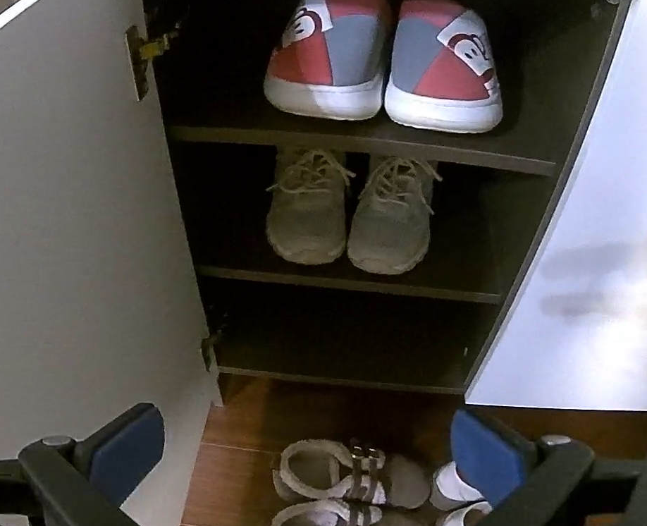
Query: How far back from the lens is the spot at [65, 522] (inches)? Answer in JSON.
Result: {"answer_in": 2.6}
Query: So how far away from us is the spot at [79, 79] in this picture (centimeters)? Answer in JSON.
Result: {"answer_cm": 29.5}
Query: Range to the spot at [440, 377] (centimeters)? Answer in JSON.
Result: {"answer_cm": 76.8}
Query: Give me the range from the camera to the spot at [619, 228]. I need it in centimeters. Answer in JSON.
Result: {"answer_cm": 47.8}
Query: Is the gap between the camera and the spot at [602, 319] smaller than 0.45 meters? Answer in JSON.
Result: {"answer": false}
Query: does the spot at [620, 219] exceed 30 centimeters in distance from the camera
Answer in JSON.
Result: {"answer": true}
